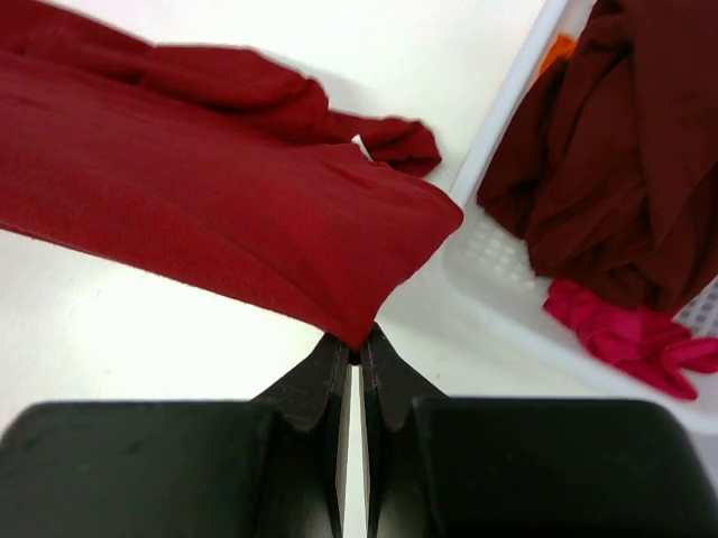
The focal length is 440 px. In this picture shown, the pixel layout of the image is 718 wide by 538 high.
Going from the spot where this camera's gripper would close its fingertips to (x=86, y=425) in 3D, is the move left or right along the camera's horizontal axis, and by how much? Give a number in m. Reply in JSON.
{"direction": "left", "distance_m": 0.020}

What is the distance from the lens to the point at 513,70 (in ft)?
0.992

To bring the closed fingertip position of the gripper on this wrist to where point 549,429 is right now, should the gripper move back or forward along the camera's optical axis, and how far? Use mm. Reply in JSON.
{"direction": "back", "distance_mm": 117}

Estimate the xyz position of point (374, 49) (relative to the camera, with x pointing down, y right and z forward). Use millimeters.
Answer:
(-197, 17, 399)

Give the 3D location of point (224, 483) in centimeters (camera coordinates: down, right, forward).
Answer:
(1.8, -1.1, 3.6)

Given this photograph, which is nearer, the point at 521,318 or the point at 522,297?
the point at 521,318

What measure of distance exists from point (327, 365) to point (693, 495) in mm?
78

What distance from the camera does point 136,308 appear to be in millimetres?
401

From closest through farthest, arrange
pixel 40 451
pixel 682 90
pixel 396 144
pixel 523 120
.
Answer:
pixel 40 451, pixel 682 90, pixel 523 120, pixel 396 144

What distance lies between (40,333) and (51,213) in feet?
0.984

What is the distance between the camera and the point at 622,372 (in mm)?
312

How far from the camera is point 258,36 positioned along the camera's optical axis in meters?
0.396

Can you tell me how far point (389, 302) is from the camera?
40.7 cm

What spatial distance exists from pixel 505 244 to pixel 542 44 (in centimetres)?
16.9

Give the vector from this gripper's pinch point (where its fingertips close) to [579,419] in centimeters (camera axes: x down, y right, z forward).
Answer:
(-0.9, 1.7, -11.6)

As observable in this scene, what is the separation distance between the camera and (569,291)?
37.0 cm

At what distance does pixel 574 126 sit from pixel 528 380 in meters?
0.230

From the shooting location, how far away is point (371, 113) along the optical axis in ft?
1.313

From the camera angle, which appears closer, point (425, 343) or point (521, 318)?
point (521, 318)

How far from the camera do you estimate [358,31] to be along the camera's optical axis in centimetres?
39.8

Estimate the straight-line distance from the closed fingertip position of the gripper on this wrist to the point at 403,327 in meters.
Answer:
0.264

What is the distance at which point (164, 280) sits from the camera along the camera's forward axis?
1.312ft

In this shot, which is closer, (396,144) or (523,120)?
(523,120)

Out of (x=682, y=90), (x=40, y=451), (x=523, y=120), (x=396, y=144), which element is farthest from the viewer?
(x=396, y=144)

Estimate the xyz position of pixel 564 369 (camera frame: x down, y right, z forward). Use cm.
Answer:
(7.2, 14.8, 30.9)

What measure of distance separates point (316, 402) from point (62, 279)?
41.2 cm

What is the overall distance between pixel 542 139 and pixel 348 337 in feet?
0.926
